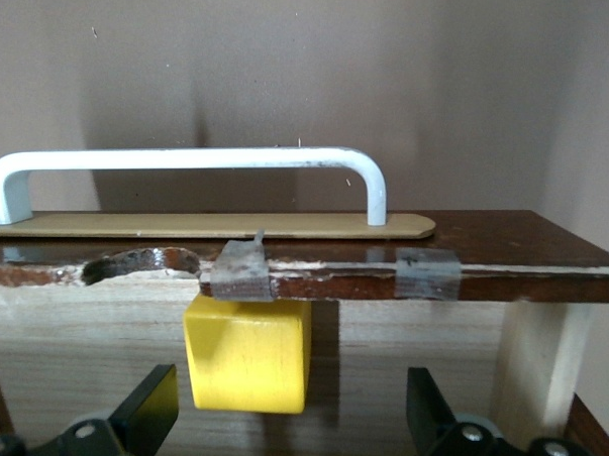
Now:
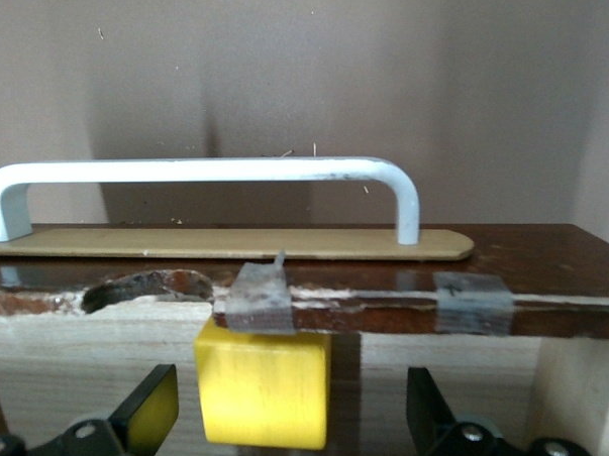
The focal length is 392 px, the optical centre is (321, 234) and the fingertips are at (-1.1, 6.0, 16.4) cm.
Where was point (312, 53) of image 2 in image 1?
[296, 53]
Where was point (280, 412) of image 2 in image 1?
[262, 378]
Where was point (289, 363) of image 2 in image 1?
[270, 332]
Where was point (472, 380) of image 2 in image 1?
[442, 355]
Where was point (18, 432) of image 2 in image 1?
[17, 414]
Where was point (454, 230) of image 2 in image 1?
[421, 214]
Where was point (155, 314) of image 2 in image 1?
[147, 295]
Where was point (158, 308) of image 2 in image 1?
[150, 289]
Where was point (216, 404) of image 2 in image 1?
[203, 372]
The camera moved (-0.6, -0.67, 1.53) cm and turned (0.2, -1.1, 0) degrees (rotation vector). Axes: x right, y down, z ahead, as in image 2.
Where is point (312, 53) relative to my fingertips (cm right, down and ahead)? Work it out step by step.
Same point in image 1: (296, 53)
Lens distortion: small
With the camera's turn undone = (296, 53) rotated by (-0.2, 1.1, 0) degrees = (304, 55)
Parallax in x = 304 - 312 = -8 px, too small to triangulate
Depth ≈ 26.4 cm
Right of the camera = (x - centre x) * depth / focal length = (312 - 321) * 26.4 / 392 = -0.6 cm
Down from the camera = (y - centre y) * depth / focal length = (53 - 234) * 26.4 / 392 = -12.2 cm
Offset = (right, down, depth) - fingertips = (-0.6, -12.2, 26.4) - (-1.1, 6.0, 16.4) = (0.5, -18.2, 10.0) cm
Would closing now pinch that exact spot? no
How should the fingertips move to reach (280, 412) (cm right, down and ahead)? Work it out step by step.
Same point in image 1: (262, 378)
Lens distortion: small
With the camera's turn undone = (262, 378) rotated by (-0.2, 1.1, 0) degrees = (270, 379)
Parallax in y = 379 - 412 = -33 px
Pixels from centre = 379 - 234 = 145 px
Depth = (focal length * move down - pixels from centre * move ahead) / parallax = (392 * (-0.67) - 145 * 1.53) / (-33) = (-262.64 - 221.85) / (-33) = -484.49 / (-33) = 14.7 cm
Right of the camera = (x - centre x) * depth / focal length = (280 - 321) * 14.7 / 392 = -1.5 cm
Down from the camera = (y - centre y) * depth / focal length = (412 - 234) * 14.7 / 392 = 6.7 cm
Offset = (right, down, depth) - fingertips = (-1.5, 6.7, 14.7) - (-1.1, 6.0, 16.4) = (-0.4, 0.7, -1.7) cm
Would closing now pinch that exact spot? yes
